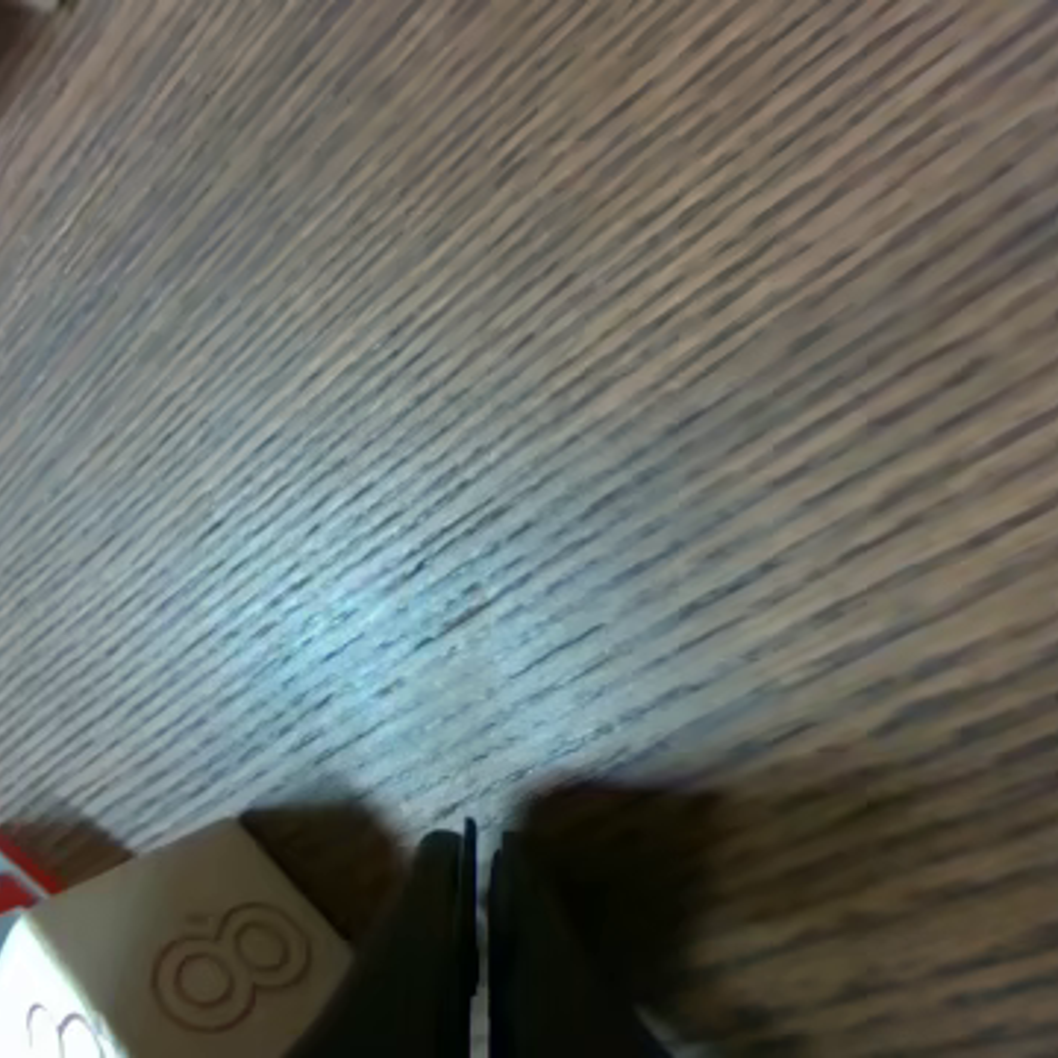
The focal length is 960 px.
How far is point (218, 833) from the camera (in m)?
0.114
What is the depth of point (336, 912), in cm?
11.2
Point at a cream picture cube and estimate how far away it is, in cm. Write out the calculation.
Position in the image: (180, 959)
Edge pixels: (10, 938), (339, 938)
Size in pixels = 339 − 10 = 329 px
True size ≈ 3.5 cm
Depth = focal length × true size / size in pixels = 960 × 3.5 / 329 = 10.2 cm
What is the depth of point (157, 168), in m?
0.118
